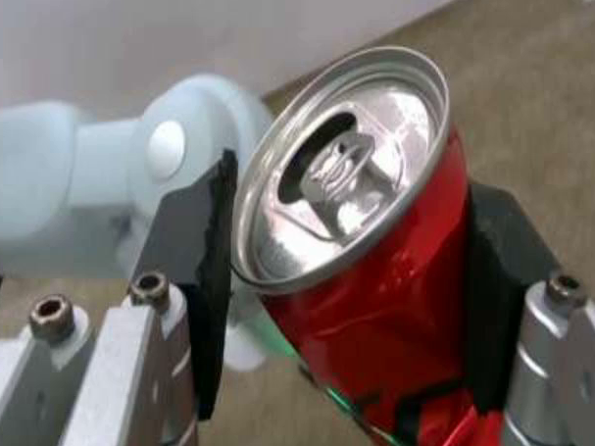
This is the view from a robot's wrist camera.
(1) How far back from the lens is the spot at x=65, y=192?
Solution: Around 28.1 cm
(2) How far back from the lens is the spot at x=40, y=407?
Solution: Around 7.5 cm
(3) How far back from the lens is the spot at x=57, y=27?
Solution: Around 76.9 cm
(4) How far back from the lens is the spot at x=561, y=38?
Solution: Around 88.3 cm
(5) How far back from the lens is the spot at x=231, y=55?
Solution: Around 89.3 cm
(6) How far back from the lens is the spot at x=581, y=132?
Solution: Around 77.0 cm
